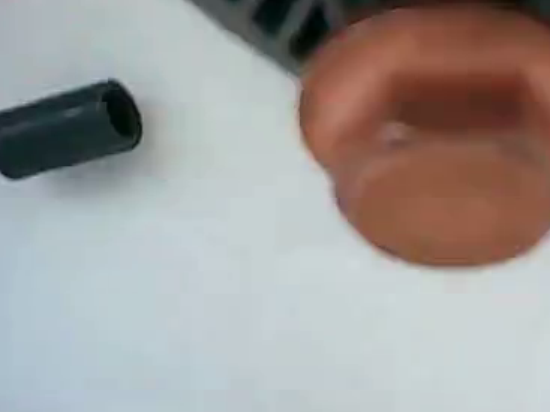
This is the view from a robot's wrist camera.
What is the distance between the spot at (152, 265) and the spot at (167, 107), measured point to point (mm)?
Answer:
Just about 71 millimeters.
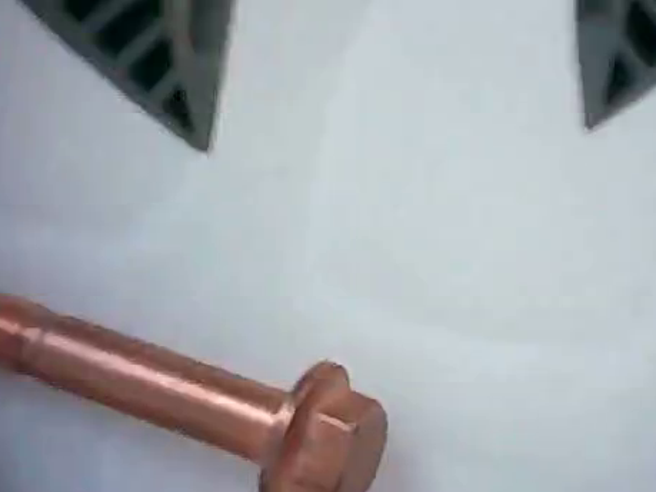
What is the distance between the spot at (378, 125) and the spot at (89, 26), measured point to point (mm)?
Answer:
Just about 118 millimeters.
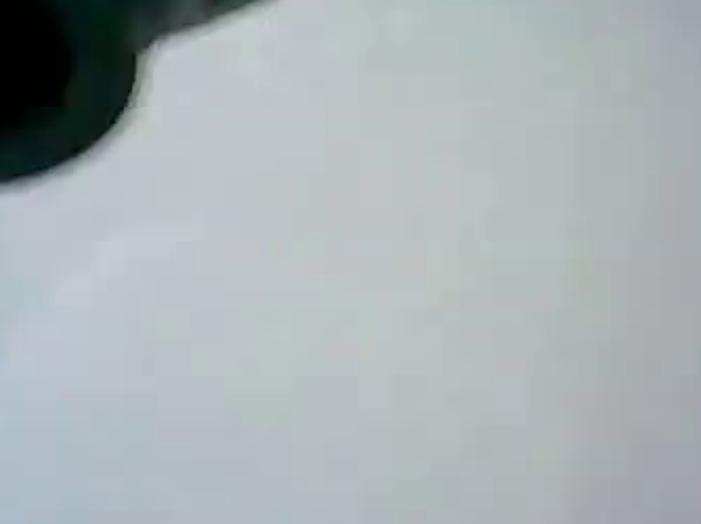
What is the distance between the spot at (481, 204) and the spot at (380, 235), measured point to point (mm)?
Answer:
Just about 25 millimeters.
